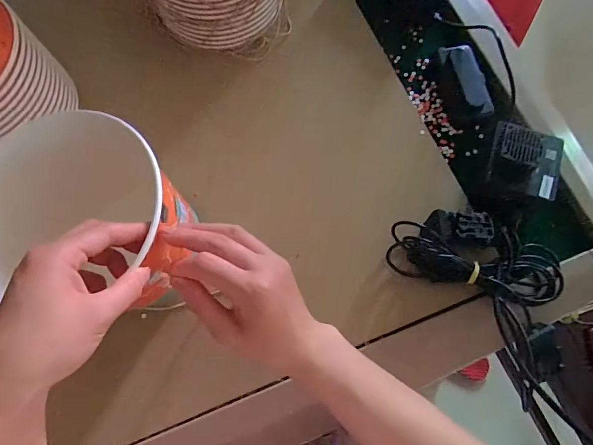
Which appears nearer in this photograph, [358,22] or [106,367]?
[106,367]

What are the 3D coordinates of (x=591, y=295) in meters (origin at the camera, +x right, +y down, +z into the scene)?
(0.328, 0.081, 0.436)

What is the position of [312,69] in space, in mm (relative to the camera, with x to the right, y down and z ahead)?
(21, -194, 499)

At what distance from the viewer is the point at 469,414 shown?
1.137 metres

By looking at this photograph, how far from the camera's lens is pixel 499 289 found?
15.04 inches

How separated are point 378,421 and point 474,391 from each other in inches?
38.71

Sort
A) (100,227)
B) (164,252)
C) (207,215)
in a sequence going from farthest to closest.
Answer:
(207,215) > (164,252) > (100,227)

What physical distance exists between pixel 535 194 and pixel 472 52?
201 mm

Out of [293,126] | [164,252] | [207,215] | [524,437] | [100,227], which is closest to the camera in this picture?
[100,227]

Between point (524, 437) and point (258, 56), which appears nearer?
point (258, 56)

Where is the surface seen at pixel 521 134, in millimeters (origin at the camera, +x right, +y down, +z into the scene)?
(235, -92, 409)

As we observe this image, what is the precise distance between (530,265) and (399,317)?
0.512 feet

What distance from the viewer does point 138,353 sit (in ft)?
1.314

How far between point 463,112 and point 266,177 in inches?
9.82

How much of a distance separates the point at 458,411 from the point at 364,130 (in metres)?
1.041

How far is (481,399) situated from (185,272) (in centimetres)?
111.3

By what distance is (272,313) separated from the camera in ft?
0.901

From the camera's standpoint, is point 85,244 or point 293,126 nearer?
point 85,244

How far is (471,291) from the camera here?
0.398m

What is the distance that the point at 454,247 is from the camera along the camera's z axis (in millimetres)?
389

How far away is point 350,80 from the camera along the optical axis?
49.7cm

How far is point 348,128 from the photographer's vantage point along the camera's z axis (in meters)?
0.484

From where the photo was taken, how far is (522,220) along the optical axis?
1.365 ft
